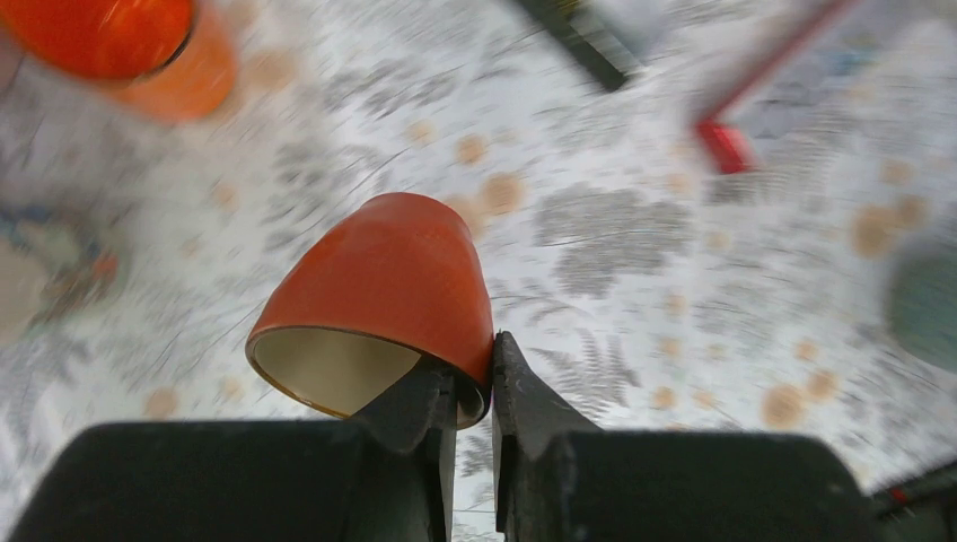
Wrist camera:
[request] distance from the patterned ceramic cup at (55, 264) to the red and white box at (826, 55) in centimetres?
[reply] 50.2
